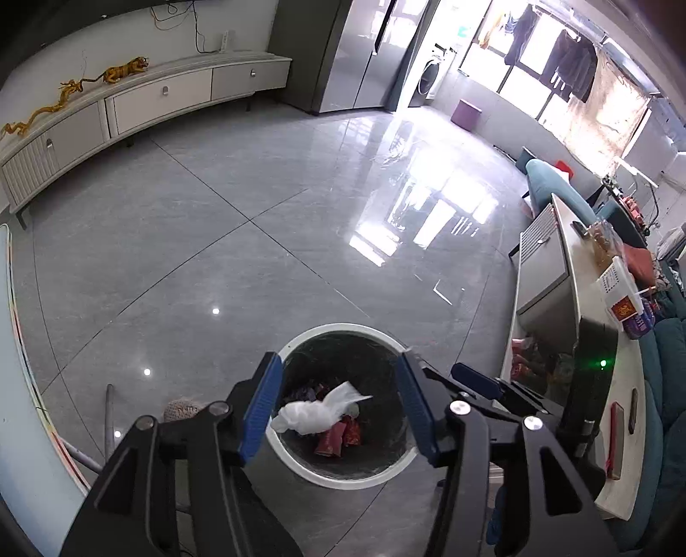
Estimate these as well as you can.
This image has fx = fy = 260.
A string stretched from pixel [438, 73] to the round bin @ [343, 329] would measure 3494 mm.
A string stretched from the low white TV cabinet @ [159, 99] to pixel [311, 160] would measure 899 mm.
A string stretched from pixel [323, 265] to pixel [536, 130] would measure 3533 mm.
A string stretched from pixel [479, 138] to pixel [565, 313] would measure 3184 mm.
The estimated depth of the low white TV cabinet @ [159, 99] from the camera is 815 mm.
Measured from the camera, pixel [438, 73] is 2243 mm away.
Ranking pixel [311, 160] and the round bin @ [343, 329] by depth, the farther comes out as pixel [311, 160].
